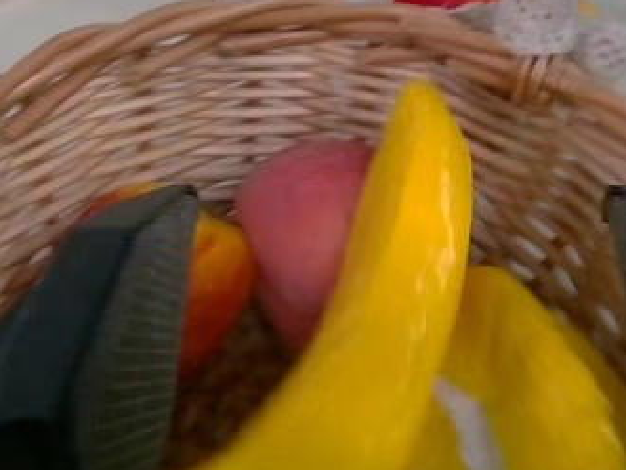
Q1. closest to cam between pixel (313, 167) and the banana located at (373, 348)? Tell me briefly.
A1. The banana located at (373, 348), I think.

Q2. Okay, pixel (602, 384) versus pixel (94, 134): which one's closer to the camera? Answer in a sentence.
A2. Pixel (602, 384) is the nearer one.

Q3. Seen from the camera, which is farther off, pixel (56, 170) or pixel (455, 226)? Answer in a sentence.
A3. Pixel (56, 170), it's more distant.

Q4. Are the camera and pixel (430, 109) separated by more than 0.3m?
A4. No

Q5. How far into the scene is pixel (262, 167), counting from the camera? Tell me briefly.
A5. Maybe 0.207m.

